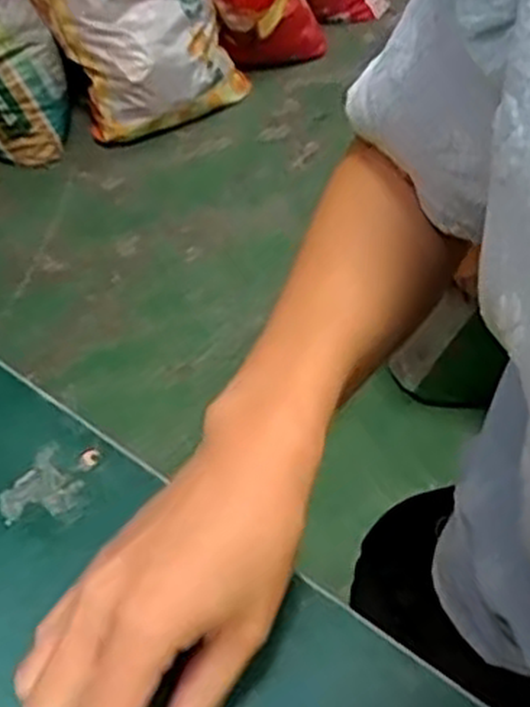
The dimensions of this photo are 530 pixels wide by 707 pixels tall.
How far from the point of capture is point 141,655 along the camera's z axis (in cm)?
25.7

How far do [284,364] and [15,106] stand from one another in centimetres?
157.1

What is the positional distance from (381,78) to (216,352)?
1.040 metres

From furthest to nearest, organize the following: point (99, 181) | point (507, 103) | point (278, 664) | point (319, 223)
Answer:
point (99, 181), point (319, 223), point (278, 664), point (507, 103)

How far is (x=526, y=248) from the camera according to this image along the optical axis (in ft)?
0.780

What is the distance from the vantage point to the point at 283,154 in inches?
67.21

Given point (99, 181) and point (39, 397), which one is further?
point (99, 181)

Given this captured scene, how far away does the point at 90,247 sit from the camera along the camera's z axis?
5.186 feet

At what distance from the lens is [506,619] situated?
14.33 inches

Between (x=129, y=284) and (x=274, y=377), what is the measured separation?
1.229m

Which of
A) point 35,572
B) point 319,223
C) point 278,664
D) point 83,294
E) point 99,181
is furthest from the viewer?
point 99,181

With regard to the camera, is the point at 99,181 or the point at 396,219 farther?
the point at 99,181

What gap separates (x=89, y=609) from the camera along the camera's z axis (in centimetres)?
27.0

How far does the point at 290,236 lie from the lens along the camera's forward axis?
1.545 metres

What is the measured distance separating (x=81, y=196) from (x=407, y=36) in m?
1.442

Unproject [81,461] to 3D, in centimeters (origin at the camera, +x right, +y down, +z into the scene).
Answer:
(-8.2, 4.8, 37.4)

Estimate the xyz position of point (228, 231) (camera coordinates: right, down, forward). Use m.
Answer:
(-0.068, -0.230, 1.570)

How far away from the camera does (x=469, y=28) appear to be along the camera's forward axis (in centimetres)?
26.7

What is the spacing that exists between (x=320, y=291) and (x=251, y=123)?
1.510 m

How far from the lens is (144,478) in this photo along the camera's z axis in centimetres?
36.0

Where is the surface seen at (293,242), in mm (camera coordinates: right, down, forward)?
(54, -205, 1534)

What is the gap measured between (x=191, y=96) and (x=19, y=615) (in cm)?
159.8

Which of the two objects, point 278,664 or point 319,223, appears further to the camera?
point 319,223
